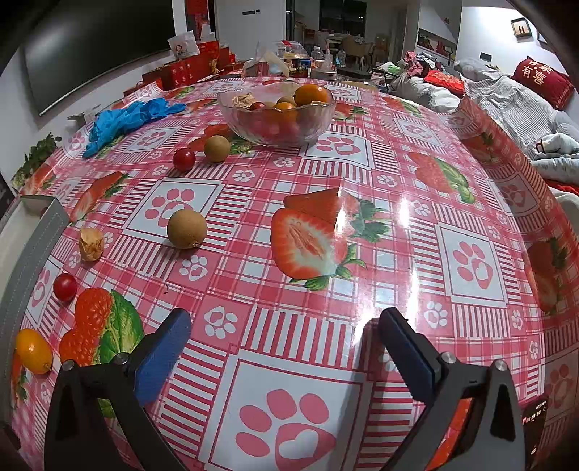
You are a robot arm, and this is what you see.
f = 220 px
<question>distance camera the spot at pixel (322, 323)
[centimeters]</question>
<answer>Approx. 11.1 cm</answer>
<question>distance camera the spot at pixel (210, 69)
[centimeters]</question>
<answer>Approx. 174.3 cm</answer>
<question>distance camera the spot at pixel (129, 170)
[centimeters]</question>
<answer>Approx. 20.3 cm</answer>
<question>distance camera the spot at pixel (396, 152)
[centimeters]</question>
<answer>Approx. 21.5 cm</answer>
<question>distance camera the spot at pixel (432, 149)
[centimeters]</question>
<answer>Approx. 23.3 cm</answer>
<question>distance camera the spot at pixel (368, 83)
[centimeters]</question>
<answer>Approx. 48.7 cm</answer>
